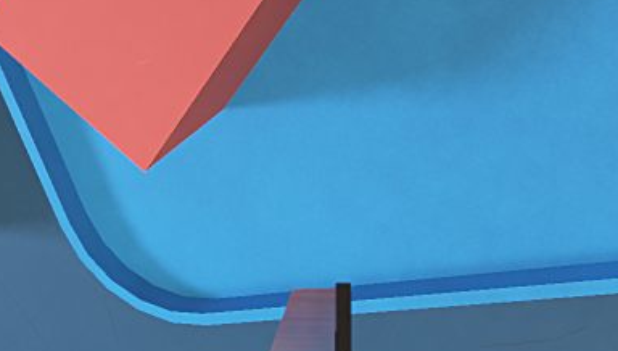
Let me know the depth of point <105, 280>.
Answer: It's 25.2 centimetres away.
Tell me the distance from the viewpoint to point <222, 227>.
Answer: Looks like 23.6 centimetres.
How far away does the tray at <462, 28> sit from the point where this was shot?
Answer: Roughly 18.6 centimetres.
